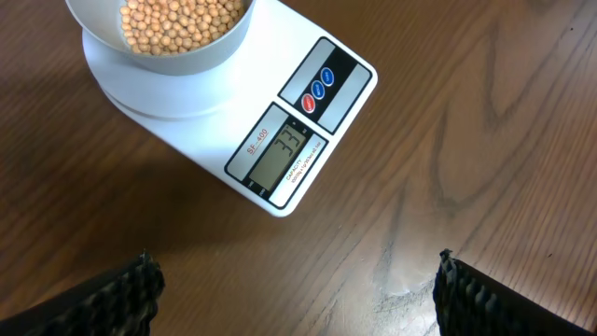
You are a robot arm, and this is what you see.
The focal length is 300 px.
Query: Tell the distance of the fingers tips to the white bowl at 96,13. Tell me briefly.
Result: I estimate 21.6 centimetres.
Query: Could you tell me the side and height adjustment to line the gripper up with the white scale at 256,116? Answer in a sentence.
Result: Move the gripper 3.5 centimetres to the left and 0.4 centimetres up.
Query: 9 centimetres forward along the gripper axis — would that still leave it short of the display?
Result: yes
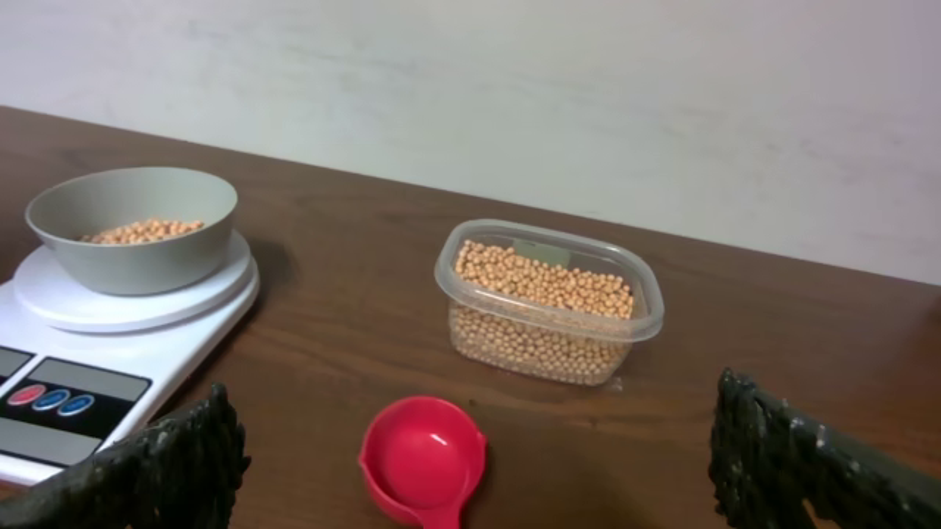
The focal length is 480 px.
Query: Tell the distance of the fingers tips to the scale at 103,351. Tell me briefly.
Result: I estimate 28.9 centimetres.
Query: Could you tell me the side and height adjustment to line the gripper up with the scoop? Answer in a sentence.
Result: Move the gripper 2.5 centimetres to the left and 13.9 centimetres down.
Query: 50 centimetres forward along the gripper axis — would that still leave it short of the bowl at 119,197?
Result: no
